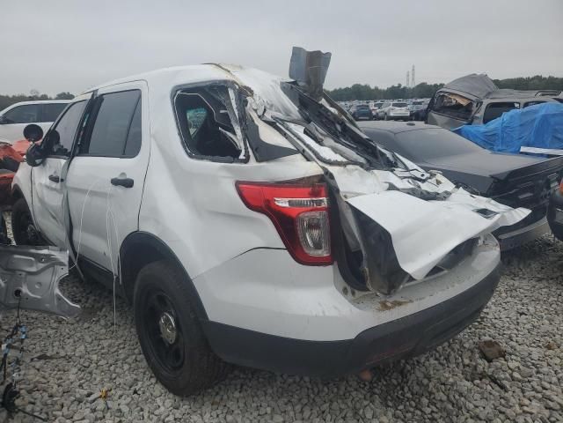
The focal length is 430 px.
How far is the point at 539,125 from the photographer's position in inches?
270

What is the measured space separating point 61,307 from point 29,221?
2330 millimetres

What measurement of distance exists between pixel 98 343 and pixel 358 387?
1828 mm

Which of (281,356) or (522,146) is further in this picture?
(522,146)

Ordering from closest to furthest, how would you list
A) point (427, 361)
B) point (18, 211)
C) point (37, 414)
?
point (37, 414), point (427, 361), point (18, 211)

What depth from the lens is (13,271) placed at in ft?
8.30

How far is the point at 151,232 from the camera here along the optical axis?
2.30 m

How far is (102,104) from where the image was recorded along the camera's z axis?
10.4 feet

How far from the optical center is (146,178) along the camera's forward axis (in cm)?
239

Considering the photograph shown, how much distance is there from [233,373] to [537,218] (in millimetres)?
3326

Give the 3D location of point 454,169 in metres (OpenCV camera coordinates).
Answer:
(1.68, -0.41, 4.20)

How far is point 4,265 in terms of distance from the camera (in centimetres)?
254

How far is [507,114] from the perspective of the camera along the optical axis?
7.47m

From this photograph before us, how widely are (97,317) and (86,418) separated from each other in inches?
46.9

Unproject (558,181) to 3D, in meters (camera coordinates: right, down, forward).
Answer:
(2.92, -0.31, 4.54)

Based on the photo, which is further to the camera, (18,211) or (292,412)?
(18,211)

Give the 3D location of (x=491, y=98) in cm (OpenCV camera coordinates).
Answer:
(455, -245, 934)

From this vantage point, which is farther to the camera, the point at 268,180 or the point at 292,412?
the point at 292,412

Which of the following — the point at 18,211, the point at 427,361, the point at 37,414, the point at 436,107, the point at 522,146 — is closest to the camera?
the point at 37,414

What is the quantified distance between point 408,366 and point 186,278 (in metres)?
1.56

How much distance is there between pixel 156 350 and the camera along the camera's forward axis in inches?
101

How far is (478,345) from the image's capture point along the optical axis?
2.98 meters

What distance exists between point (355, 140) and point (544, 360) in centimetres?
193
